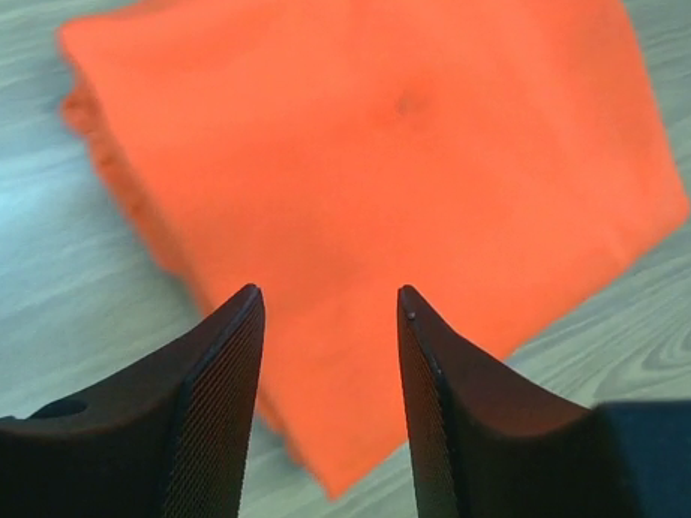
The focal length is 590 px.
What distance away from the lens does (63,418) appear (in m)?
0.069

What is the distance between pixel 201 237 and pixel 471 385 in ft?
0.495

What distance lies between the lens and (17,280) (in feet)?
0.712

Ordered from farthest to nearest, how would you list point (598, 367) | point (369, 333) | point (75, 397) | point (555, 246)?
1. point (598, 367)
2. point (555, 246)
3. point (369, 333)
4. point (75, 397)

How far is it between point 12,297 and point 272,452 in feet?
0.397

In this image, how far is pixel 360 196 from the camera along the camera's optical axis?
0.768 ft

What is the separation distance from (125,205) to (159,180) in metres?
0.022

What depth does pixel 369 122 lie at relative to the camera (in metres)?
0.232

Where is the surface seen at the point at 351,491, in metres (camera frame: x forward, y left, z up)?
(0.271, -0.003, -0.105)

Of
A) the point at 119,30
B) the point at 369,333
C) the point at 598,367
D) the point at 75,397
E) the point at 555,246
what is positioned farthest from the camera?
the point at 598,367

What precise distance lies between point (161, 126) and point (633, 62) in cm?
22.2

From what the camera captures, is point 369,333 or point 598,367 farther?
point 598,367

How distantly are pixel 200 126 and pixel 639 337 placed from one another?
25.8cm

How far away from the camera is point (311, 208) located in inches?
8.97

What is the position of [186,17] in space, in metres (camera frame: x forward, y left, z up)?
(0.207, 0.057, 0.087)

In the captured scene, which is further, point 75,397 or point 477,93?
point 477,93

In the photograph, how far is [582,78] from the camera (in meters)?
0.265

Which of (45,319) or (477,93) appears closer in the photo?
(45,319)

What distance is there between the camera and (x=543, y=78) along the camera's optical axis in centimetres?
25.8

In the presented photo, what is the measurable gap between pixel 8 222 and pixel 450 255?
0.173 m

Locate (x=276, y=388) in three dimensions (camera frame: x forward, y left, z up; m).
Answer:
(0.231, 0.027, -0.050)

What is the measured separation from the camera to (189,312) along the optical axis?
239 millimetres

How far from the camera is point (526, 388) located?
0.273 feet
